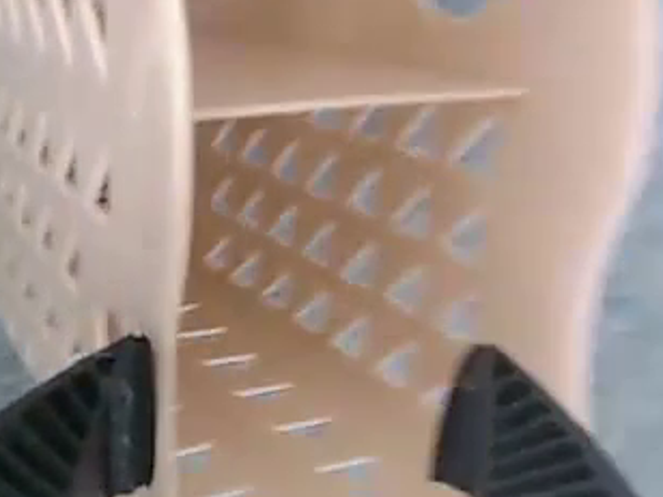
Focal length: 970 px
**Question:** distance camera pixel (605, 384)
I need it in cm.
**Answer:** 43.5cm

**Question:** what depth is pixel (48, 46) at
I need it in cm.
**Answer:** 16.2cm

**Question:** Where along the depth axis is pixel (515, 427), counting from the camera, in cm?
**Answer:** 11.4cm

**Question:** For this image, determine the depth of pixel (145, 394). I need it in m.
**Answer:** 0.122m

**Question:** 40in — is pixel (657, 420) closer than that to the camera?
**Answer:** Yes

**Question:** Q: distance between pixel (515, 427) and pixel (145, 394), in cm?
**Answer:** 4.5cm

